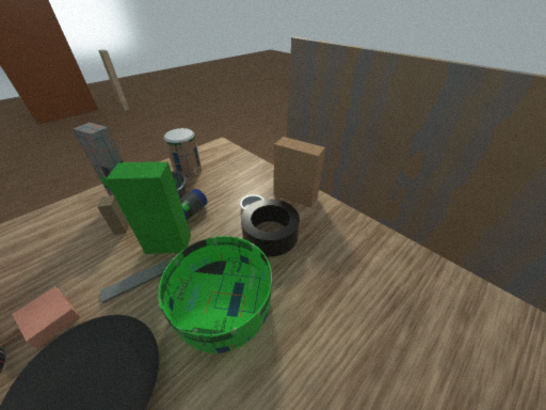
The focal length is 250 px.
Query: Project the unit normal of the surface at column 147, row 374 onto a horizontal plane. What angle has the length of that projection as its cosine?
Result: 66 degrees
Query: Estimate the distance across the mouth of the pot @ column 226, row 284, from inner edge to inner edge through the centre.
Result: 158 millimetres
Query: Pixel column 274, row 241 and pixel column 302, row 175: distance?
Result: 168 millimetres
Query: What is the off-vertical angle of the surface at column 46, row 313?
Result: 90 degrees
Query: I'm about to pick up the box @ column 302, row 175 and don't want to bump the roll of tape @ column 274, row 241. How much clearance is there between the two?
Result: 60 millimetres
